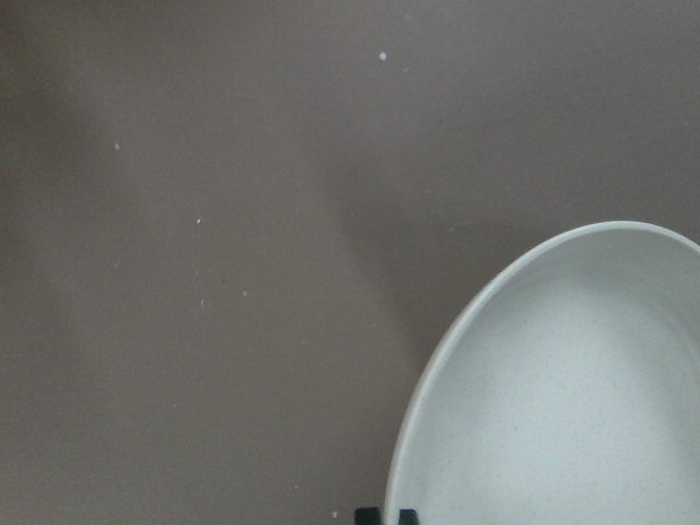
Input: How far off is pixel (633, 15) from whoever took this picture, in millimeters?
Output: The camera is 294 mm from pixel (633, 15).
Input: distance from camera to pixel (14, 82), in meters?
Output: Its depth is about 0.240 m.
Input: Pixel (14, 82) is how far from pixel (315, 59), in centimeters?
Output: 14.4 cm
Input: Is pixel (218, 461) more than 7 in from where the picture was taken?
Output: Yes.
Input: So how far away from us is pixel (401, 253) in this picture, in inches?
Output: The depth is 10.2 in.
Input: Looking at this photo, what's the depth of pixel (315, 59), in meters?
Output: Approximately 0.263 m.
